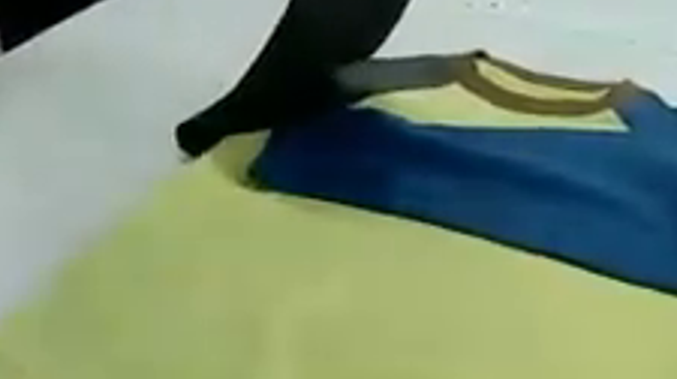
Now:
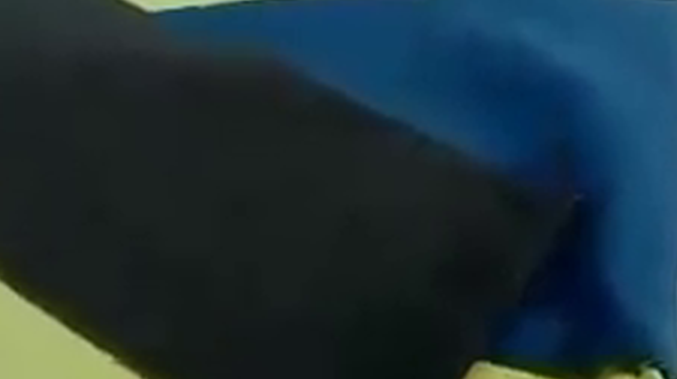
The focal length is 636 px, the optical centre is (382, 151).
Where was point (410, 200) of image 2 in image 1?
[623, 221]
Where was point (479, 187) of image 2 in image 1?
[653, 219]
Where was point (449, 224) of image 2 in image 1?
[640, 232]
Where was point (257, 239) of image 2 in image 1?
[553, 232]
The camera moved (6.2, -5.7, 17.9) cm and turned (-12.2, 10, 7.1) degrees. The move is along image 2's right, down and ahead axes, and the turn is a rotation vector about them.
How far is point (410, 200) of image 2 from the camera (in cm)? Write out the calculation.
Match in image 1: (623, 221)
Lens distortion: too large to triangulate
Depth ≈ 15.4 cm
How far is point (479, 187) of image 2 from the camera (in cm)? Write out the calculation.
Match in image 1: (653, 219)
Lens distortion: too large to triangulate
Depth ≈ 15.5 cm
